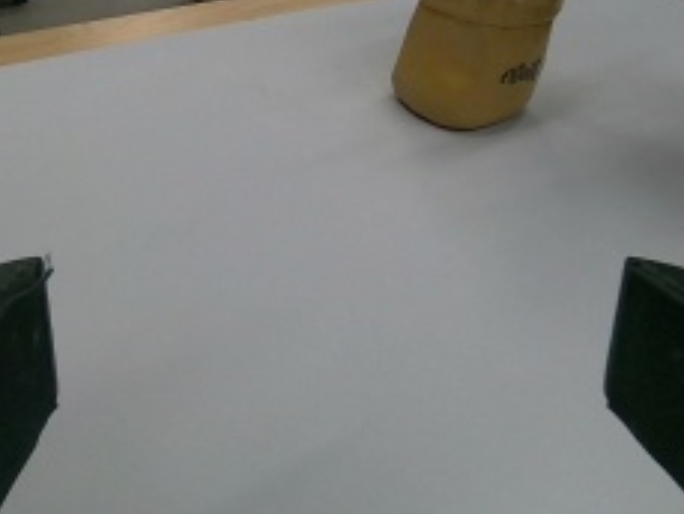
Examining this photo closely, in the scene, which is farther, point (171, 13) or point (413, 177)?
point (171, 13)

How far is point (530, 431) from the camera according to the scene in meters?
0.222

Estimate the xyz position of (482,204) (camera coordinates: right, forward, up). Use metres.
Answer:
(0.066, 0.320, 0.025)

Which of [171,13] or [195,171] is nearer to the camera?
[195,171]

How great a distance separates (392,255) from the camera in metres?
0.283

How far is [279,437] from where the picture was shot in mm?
205

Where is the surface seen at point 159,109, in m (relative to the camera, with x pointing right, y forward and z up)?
(-0.102, 0.353, 0.083)

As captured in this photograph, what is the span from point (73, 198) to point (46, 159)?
3.7 cm

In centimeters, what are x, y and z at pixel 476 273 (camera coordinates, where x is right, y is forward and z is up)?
(5.5, 28.1, -0.7)

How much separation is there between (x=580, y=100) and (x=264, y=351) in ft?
0.947

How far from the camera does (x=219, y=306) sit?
24.5 cm

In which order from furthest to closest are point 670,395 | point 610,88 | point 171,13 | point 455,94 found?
point 171,13
point 610,88
point 455,94
point 670,395

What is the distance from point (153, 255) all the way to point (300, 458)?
4.30 inches

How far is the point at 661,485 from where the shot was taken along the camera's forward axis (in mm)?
214

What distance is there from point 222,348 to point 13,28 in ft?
6.407

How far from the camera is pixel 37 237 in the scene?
259 mm

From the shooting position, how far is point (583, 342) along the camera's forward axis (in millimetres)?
258

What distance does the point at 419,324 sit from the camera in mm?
253

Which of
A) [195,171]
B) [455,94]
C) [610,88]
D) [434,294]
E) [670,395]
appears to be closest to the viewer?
[670,395]

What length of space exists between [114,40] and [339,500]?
387 mm

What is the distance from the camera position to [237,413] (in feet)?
0.688

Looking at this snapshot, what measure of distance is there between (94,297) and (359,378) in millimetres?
104

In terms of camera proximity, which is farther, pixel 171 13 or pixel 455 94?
pixel 171 13
